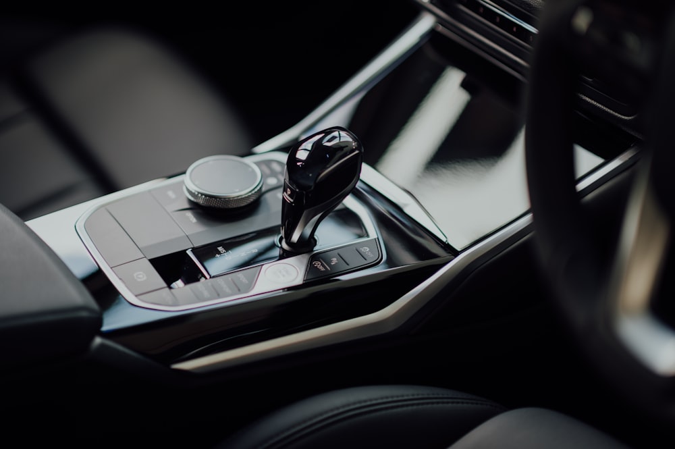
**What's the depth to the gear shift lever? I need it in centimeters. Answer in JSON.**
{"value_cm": 80.0}

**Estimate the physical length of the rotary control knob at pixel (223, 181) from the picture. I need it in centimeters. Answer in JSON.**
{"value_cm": 5.9}

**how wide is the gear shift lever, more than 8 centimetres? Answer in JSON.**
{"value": false}

